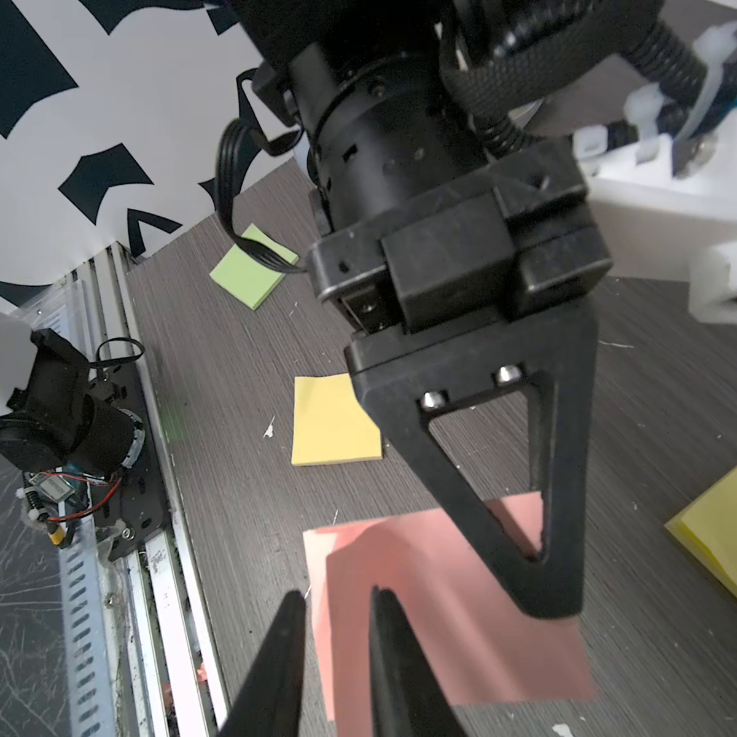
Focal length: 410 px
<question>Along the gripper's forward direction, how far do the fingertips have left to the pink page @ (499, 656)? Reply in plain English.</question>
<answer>The forward distance from the fingertips along the approach axis to the pink page @ (499, 656) is 0.8 centimetres.</answer>
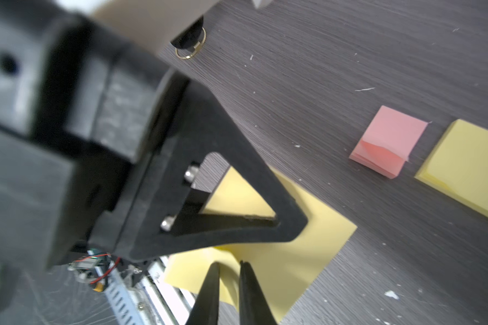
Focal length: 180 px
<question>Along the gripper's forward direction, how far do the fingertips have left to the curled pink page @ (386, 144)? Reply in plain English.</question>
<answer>The forward distance from the fingertips along the approach axis to the curled pink page @ (386, 144) is 15.2 centimetres.</answer>
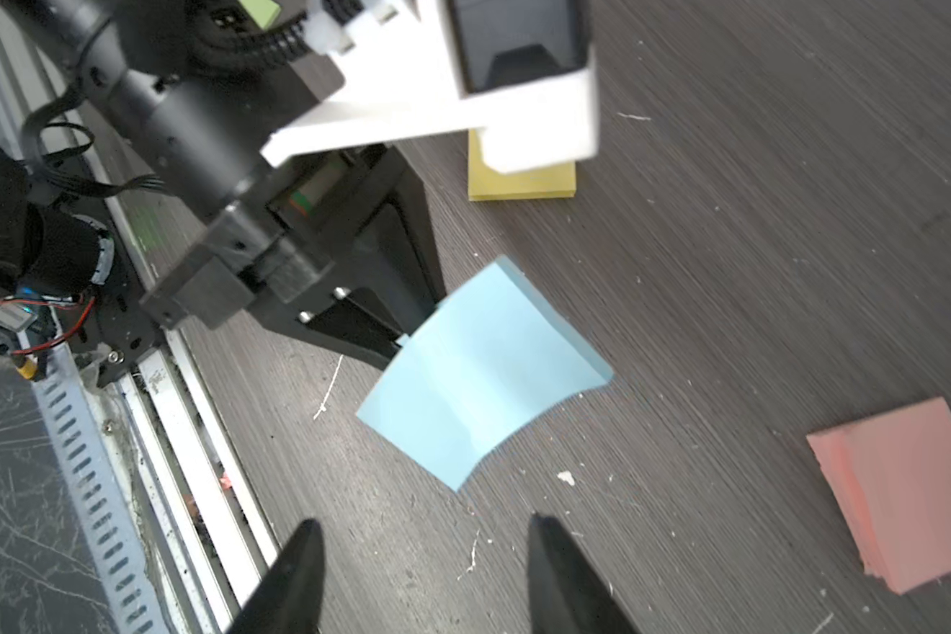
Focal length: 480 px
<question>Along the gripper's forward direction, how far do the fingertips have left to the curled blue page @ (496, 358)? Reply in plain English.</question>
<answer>The forward distance from the fingertips along the approach axis to the curled blue page @ (496, 358) is 6.6 centimetres.</answer>
